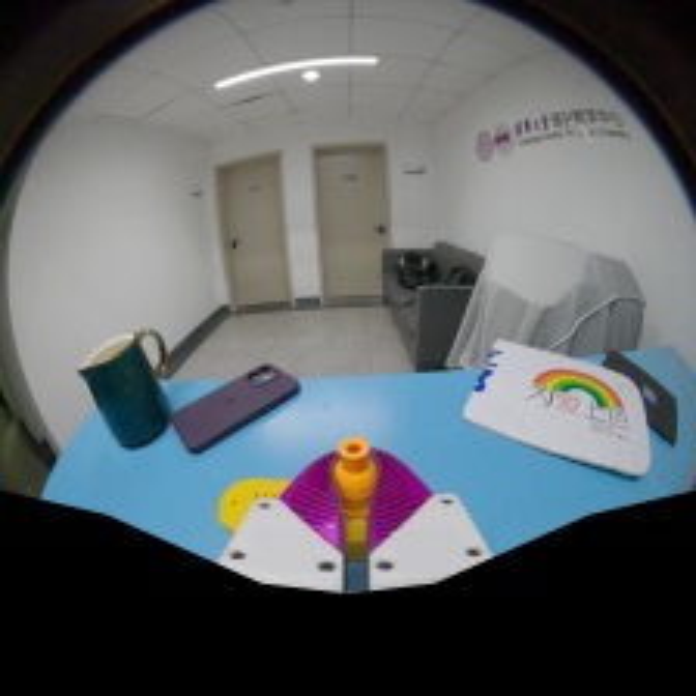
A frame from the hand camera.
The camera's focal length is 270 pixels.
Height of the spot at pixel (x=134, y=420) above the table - 40 mm
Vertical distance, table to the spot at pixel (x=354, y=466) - 95 mm
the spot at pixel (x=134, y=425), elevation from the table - 33 mm
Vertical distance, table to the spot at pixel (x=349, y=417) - 0 mm
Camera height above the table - 201 mm
